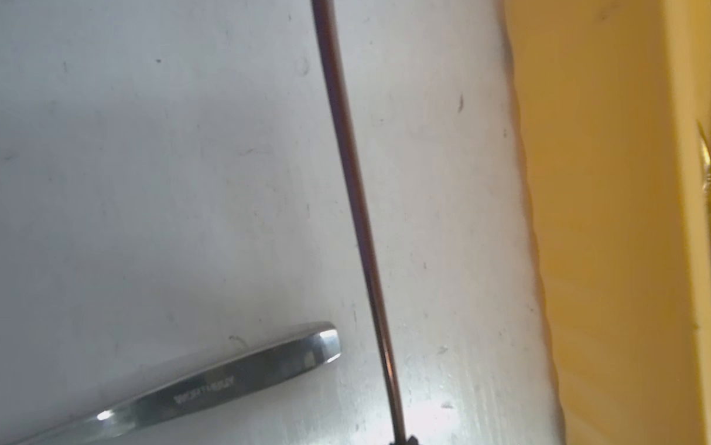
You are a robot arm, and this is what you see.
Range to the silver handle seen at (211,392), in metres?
0.113 m
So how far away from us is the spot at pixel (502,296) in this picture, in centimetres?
14.0 cm
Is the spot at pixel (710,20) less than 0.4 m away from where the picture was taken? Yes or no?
Yes
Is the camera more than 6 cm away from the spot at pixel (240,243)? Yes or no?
Yes
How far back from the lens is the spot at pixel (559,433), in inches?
5.8 in
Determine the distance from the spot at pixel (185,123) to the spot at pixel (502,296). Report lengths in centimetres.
11.6 cm
